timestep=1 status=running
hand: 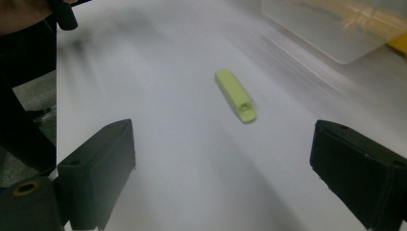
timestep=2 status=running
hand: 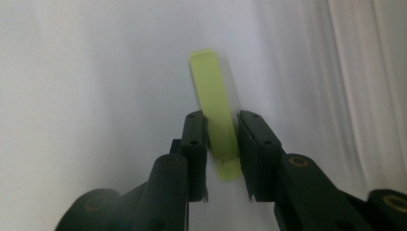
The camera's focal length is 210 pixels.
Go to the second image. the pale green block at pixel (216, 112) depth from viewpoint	3.6 inches
